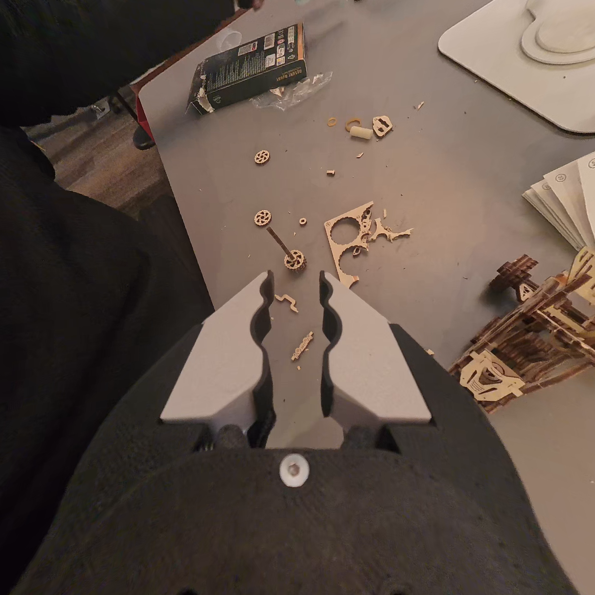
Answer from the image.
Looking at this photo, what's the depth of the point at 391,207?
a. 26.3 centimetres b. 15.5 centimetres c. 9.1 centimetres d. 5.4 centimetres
a.
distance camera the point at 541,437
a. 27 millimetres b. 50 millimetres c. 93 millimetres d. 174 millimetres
d.
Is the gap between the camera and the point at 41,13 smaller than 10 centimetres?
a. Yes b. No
b.
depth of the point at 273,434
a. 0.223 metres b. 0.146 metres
a.
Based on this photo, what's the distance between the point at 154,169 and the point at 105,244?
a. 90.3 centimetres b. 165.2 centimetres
b.
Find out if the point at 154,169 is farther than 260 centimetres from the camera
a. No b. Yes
a.
